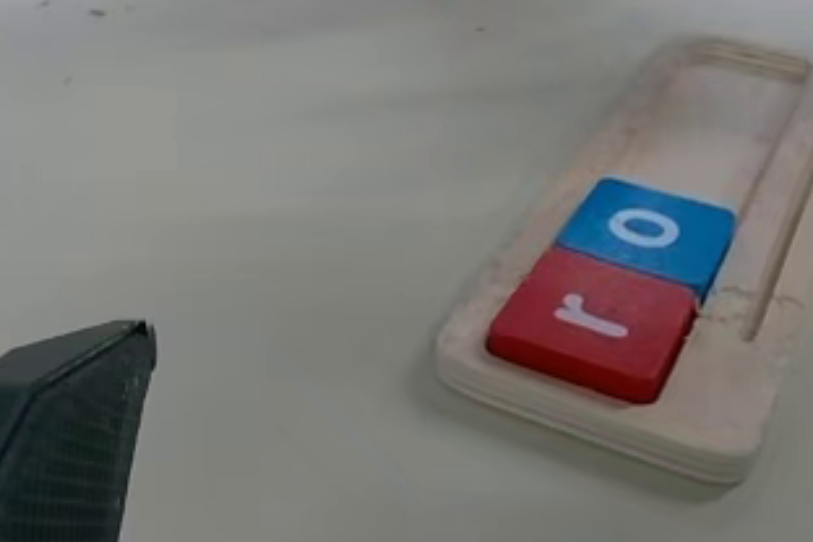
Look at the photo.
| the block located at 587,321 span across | 3.3 cm |
